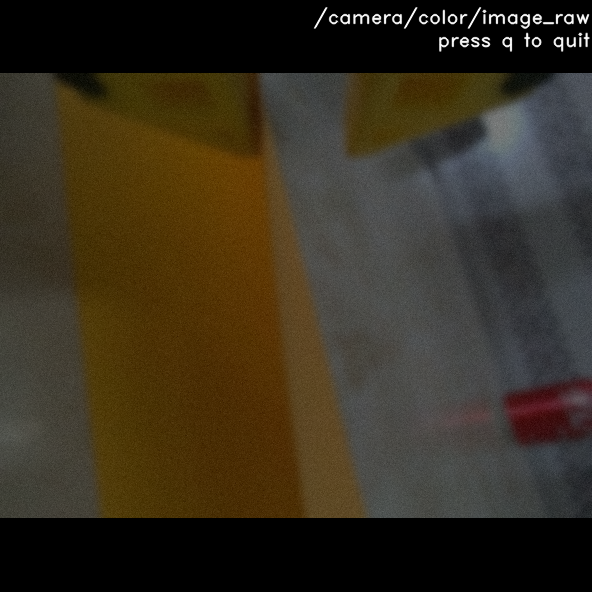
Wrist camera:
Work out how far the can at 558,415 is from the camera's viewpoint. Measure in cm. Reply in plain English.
It's 45.5 centimeters away.
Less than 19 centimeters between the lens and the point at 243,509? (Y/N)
Y
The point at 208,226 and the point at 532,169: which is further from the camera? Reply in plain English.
The point at 532,169.
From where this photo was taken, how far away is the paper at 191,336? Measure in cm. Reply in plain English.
The paper at 191,336 sits about 10.1 centimeters away.
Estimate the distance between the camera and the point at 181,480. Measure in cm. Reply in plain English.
Looks like 8.7 centimeters.
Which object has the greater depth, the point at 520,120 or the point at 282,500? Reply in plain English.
The point at 520,120, by depth.
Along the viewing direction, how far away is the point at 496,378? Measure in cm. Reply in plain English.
Estimated at 56.4 centimeters.
